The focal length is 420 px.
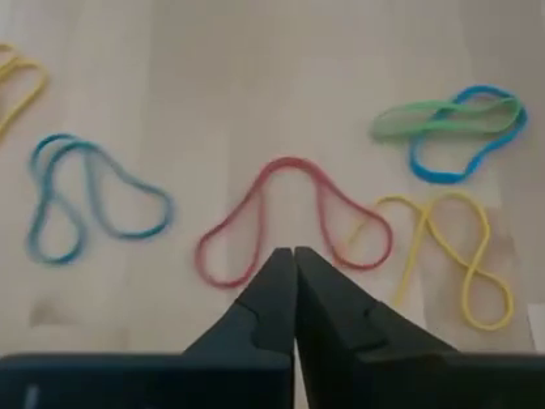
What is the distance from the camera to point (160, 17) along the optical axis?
0.261 metres

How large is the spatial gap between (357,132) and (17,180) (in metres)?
0.186

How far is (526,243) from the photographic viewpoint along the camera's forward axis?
215mm

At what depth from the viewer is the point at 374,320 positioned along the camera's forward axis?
0.073 meters

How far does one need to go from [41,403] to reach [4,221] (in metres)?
0.215

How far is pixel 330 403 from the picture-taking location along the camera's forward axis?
0.071 meters

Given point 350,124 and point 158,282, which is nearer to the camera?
point 158,282

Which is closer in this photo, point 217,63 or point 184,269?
point 184,269

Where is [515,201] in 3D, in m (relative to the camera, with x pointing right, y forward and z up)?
(0.123, 0.223, 0.001)

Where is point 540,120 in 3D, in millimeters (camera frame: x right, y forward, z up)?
(146, 240, 46)

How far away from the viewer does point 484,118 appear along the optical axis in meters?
0.238

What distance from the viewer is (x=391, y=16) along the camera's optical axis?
0.867ft

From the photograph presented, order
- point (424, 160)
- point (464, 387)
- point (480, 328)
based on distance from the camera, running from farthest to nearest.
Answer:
1. point (424, 160)
2. point (480, 328)
3. point (464, 387)

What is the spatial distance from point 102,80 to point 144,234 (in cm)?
10.0

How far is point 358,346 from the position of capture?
0.064 metres

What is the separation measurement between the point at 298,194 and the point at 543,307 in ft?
0.413

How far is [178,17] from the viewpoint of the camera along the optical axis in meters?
0.261
